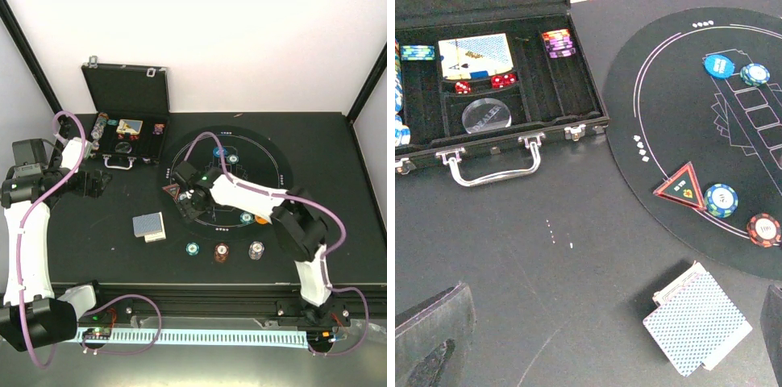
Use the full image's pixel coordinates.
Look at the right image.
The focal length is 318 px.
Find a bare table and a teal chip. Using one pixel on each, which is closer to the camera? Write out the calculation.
Bare table: at (518, 274), depth ≈ 35.0 cm
Teal chip: at (755, 74), depth ≈ 49.7 cm
Comparison: 35.0 < 49.7
Closer to the camera: bare table
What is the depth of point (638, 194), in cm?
40.3
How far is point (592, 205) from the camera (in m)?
0.392
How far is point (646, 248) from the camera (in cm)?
37.8
